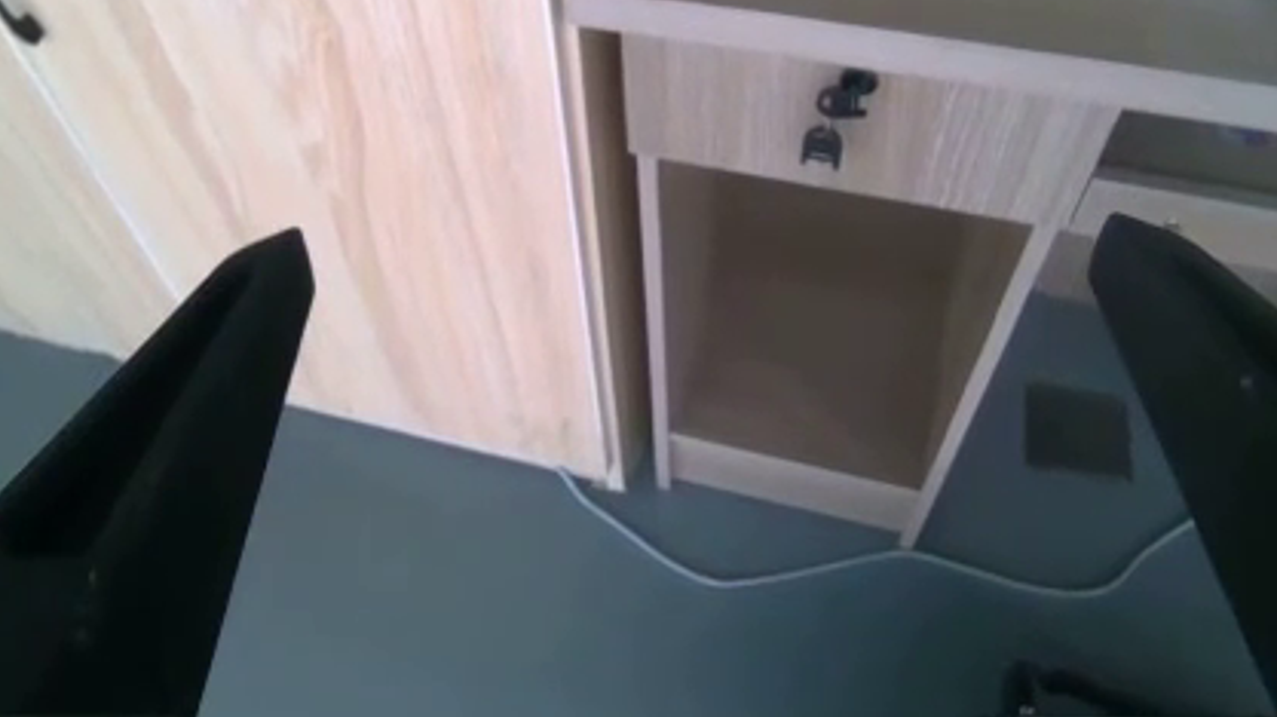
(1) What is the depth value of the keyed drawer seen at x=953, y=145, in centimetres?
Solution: Approx. 62.2 cm.
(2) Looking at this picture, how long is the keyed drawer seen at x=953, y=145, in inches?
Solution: Approx. 11.2 in.
